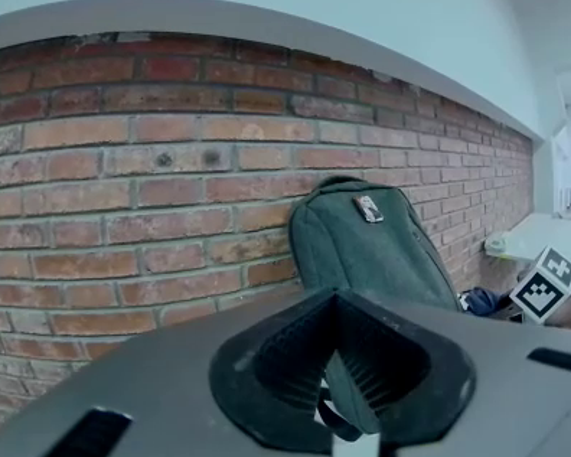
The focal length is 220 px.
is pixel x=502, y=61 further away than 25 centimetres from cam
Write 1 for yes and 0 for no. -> 1
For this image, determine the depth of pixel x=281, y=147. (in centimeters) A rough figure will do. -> 43 centimetres
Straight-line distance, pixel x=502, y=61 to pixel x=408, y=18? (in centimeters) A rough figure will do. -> 74 centimetres
